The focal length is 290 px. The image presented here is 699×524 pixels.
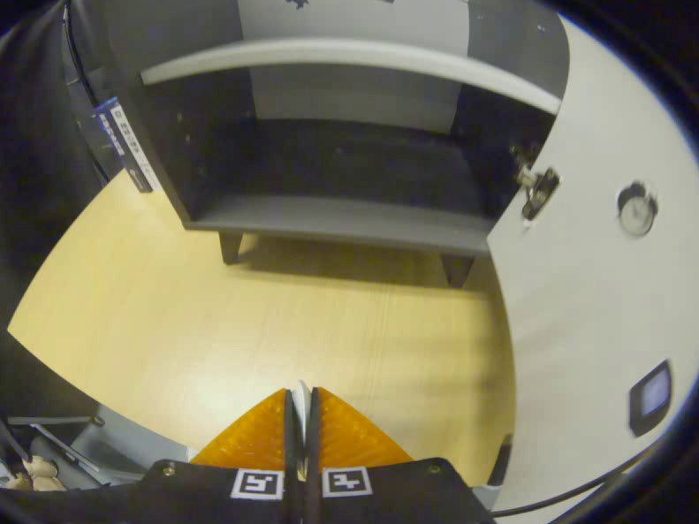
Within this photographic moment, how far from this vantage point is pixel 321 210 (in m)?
0.306

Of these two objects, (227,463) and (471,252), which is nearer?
(227,463)

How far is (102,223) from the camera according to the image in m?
0.404

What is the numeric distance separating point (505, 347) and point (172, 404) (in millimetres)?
436

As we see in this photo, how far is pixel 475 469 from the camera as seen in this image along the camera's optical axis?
0.794ft

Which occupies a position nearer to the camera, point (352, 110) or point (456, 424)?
point (456, 424)

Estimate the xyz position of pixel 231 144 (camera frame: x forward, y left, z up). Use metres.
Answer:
(0.346, 0.154, 0.191)

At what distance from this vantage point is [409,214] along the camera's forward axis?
0.316 metres

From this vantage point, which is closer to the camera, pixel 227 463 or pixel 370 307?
pixel 227 463

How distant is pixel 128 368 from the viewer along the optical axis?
26.9cm

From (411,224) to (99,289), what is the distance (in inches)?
18.25

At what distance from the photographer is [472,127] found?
36.7 centimetres

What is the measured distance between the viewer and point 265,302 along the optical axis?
13.80 inches

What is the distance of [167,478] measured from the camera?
0.157 feet

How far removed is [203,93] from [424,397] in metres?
0.472

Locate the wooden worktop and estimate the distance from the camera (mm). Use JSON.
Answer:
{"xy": [262, 327], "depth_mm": 330}

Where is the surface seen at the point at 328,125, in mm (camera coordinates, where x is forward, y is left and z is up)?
(436, 26, 264)

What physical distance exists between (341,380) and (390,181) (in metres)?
0.278
